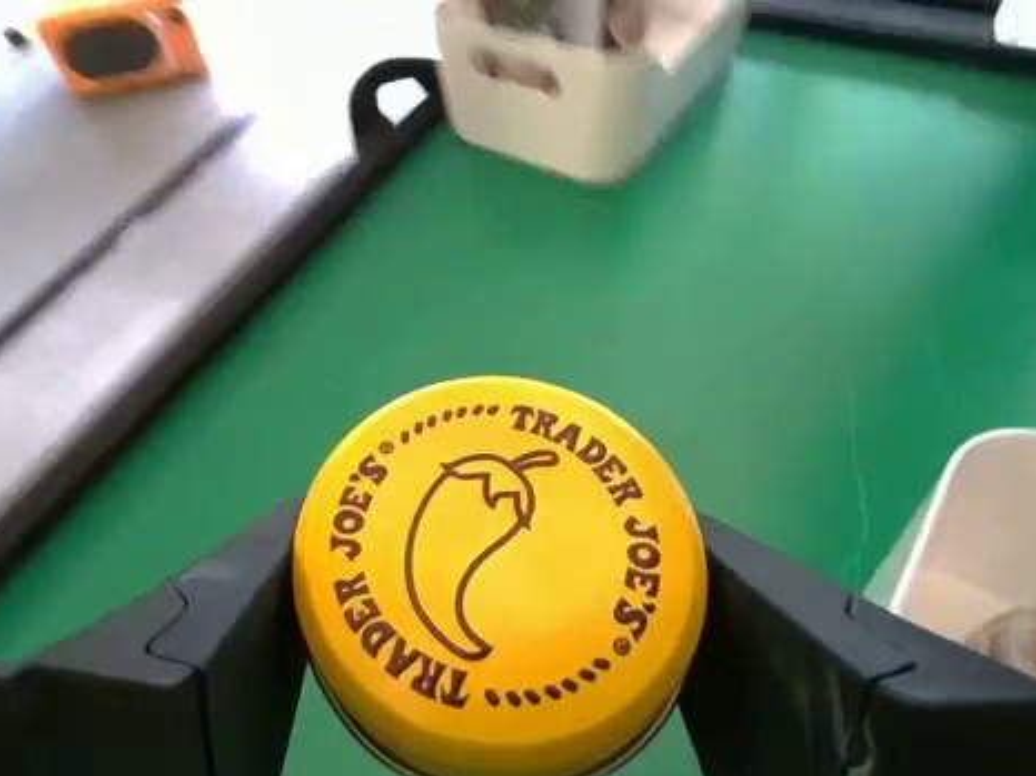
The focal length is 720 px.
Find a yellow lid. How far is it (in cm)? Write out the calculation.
Pixel: (499, 552)
Edge pixels: (296, 584), (705, 584)
Apparent size = 705 − 296 = 409 px
Physical size ≈ 4.4 cm
Depth = focal length × physical size / apparent size = 720 × 4.4 / 409 = 7.7 cm
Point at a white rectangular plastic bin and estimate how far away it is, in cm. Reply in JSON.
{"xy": [563, 107], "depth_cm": 38.5}
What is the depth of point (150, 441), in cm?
35.0
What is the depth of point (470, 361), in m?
0.354
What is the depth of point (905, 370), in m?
0.320
